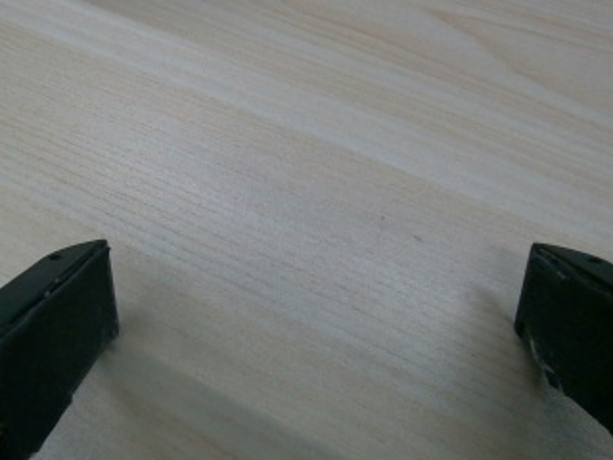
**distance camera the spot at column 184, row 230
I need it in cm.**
10.7 cm

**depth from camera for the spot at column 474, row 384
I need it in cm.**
9.5 cm

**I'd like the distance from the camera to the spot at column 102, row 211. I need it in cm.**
10.8 cm

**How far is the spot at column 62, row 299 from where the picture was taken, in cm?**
6.4 cm

